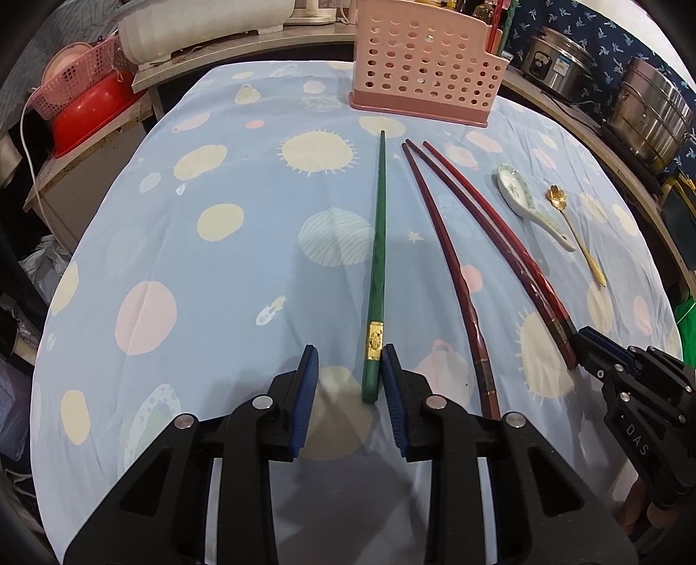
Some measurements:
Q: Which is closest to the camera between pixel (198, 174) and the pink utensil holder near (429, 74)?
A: Closer: pixel (198, 174)
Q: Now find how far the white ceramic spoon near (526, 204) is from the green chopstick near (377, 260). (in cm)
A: Around 15.8 centimetres.
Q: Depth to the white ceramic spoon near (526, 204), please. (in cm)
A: Roughly 19.5 centimetres from the viewpoint.
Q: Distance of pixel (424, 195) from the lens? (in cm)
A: Around 19.0 centimetres.
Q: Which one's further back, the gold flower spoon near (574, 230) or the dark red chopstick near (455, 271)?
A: The gold flower spoon is further away.
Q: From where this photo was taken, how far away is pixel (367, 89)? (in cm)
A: That's 24.9 centimetres.
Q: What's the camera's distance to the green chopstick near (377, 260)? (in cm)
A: About 15.7 centimetres.
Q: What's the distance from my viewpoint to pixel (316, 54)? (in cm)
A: 39.9 centimetres or so.
